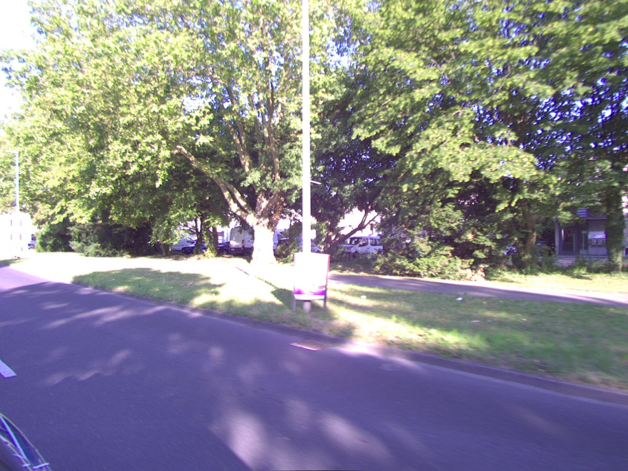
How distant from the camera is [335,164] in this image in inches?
1011

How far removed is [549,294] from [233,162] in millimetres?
25095

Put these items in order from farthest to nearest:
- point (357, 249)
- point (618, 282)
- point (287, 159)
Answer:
point (357, 249) → point (287, 159) → point (618, 282)

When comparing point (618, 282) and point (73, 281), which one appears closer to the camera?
point (618, 282)

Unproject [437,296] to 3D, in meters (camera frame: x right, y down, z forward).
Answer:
(2.71, 1.31, 8.52)

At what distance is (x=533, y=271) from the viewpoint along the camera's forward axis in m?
15.0

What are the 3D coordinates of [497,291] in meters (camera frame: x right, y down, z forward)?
(4.60, 1.37, 9.76)

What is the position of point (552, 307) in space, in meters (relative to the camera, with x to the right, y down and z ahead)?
(4.39, 1.28, 7.12)

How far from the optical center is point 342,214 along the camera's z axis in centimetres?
2321

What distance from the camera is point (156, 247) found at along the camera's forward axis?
41.5 meters

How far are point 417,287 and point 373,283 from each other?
4.25 ft

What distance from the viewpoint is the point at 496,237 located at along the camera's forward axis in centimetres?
1460

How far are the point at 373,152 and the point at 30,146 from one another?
2933 centimetres

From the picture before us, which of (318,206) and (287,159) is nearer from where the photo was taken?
(287,159)

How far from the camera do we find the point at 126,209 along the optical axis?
3305 centimetres

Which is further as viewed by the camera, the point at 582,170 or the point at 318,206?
the point at 318,206

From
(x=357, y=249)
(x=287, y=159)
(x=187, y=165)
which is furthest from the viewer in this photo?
(x=187, y=165)

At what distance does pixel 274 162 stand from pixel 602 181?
47.0 ft

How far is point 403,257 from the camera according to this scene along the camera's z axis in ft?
57.4

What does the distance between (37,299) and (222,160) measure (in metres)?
18.9

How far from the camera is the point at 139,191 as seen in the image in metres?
28.9

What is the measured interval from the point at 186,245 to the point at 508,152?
113 ft

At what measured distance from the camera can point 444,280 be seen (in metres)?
12.5
